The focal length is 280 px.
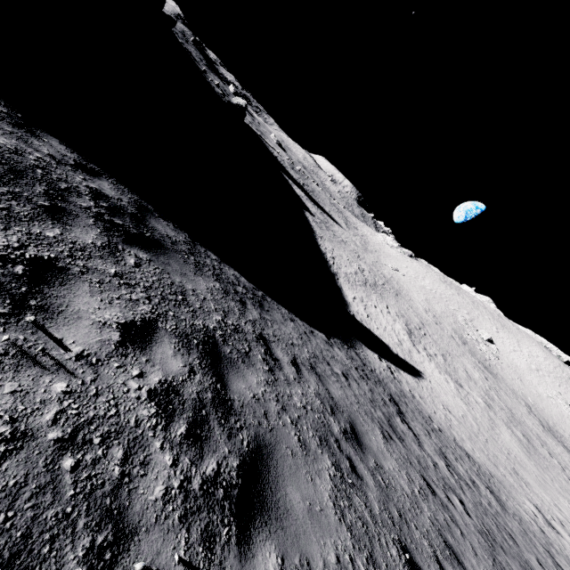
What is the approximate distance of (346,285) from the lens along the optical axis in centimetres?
3416

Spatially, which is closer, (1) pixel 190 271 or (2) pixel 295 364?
(1) pixel 190 271

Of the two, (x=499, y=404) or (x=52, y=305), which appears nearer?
(x=52, y=305)

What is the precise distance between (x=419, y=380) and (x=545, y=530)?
11291 millimetres

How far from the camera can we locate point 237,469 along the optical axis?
8.89ft

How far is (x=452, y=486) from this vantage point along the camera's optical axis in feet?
29.7

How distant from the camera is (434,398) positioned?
22062 millimetres

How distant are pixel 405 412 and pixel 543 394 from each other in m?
51.9

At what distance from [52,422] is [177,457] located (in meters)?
0.96

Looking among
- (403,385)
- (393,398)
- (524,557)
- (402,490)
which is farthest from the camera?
(403,385)

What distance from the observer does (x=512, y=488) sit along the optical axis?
15891 mm

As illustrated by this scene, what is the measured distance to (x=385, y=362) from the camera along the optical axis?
72.0 ft

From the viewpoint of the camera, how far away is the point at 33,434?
5.63 feet

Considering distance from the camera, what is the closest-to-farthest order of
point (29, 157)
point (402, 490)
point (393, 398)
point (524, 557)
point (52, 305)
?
point (52, 305) < point (29, 157) < point (402, 490) < point (524, 557) < point (393, 398)

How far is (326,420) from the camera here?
17.9ft

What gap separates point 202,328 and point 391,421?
869 cm

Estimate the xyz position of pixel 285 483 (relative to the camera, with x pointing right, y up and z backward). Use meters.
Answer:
(0.00, -2.17, -3.12)

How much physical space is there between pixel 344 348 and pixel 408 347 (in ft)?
60.5

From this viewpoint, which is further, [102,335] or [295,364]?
[295,364]

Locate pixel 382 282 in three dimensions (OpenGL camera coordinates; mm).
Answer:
(15987, 365, -46719)

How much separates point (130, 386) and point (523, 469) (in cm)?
2834

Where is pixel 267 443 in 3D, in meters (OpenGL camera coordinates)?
(-0.21, -1.90, -3.42)

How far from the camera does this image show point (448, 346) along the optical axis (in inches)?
1547
